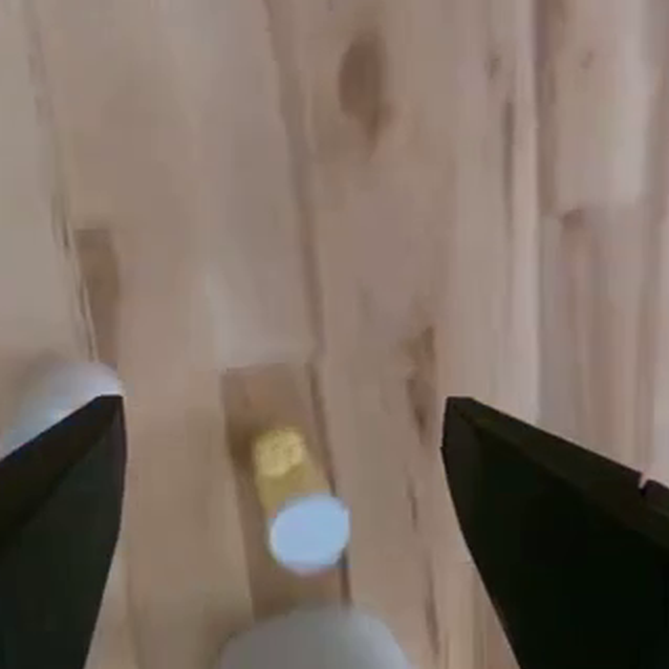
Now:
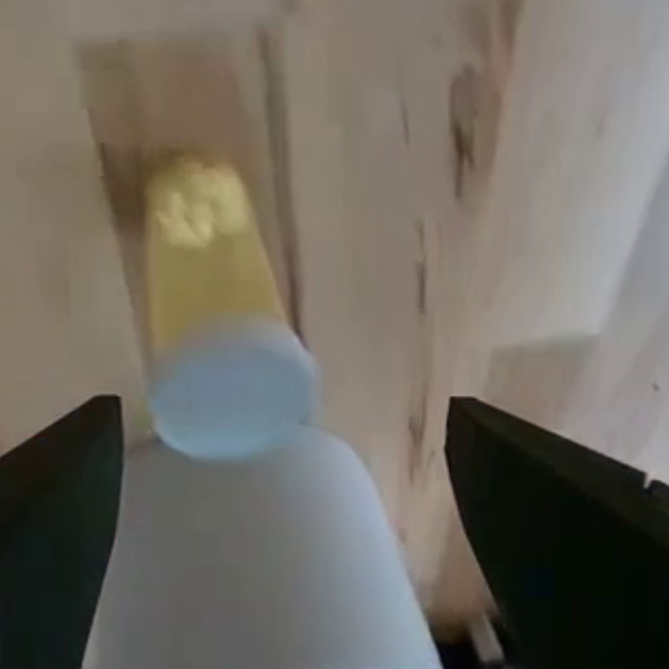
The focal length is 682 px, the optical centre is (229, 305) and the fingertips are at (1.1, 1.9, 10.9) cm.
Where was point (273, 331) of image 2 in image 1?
[325, 499]
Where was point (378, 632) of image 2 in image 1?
out of view
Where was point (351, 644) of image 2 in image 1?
out of view
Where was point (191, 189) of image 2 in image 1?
[276, 442]
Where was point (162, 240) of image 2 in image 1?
[260, 472]
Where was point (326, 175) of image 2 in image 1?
[347, 436]
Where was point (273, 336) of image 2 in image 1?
[325, 501]
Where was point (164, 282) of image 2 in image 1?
[261, 496]
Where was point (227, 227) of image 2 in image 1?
[295, 461]
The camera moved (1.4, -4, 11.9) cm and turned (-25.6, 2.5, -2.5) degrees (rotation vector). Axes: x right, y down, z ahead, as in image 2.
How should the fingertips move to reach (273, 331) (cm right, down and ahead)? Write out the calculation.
Same point in image 1: (325, 499)
Lens distortion: small
Without the rotation = (325, 499) rotated by (25.6, -2.5, 2.5) degrees = (291, 191)
Parallax in y = 191 - 331 = -140 px
Pixels from centre = 191 - 305 = -114 px
Depth = (focal length * move down - pixels from centre * move ahead) / parallax = (682 * (-4) - (-114) * 11.9) / (-140) = (-2728 - (-1356.6)) / (-140) = -1371.4 / (-140) = 9.8 cm
Right of the camera = (x - centre x) * depth / focal length = (273 - 229) * 9.8 / 682 = 0.6 cm
Down from the camera = (y - centre y) * depth / focal length = (331 - 305) * 9.8 / 682 = 0.4 cm
From the fingertips = (right, down, depth) - fingertips = (0.6, 0.4, 9.8) - (1.1, 1.9, 10.9) = (-0.5, -1.5, -1.1) cm
Would the fingertips close on that exact spot? maybe
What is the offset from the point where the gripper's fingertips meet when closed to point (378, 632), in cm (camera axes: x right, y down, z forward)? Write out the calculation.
Same point in image 1: out of view, so can't triangulate
Estimated depth ~ 15.9 cm
Right of the camera = (x - centre x) * depth / focal length = (378 - 229) * 15.9 / 682 = 3.5 cm
Down from the camera = (y - centre y) * depth / focal length = (632 - 305) * 15.9 / 682 = 7.6 cm
From the fingertips = (right, down, depth) - fingertips = (3.5, 7.6, 15.9) - (1.1, 1.9, 10.9) = (2.4, 5.7, 5.0) cm
Would the fingertips close on that exact spot? no
